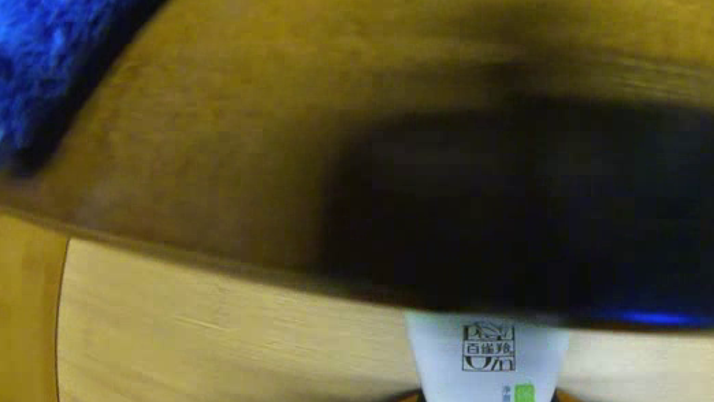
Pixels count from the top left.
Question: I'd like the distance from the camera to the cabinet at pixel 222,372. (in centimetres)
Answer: Approximately 17.6 centimetres.

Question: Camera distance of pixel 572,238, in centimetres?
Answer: Close to 3.7 centimetres.

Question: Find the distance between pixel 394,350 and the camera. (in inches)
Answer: I'd say 6.2 inches.

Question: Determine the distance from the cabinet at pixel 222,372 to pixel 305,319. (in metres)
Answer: The distance is about 0.051 metres.

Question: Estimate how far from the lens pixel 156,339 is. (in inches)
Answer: Around 7.5 inches.

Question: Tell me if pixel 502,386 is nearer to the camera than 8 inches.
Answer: Yes

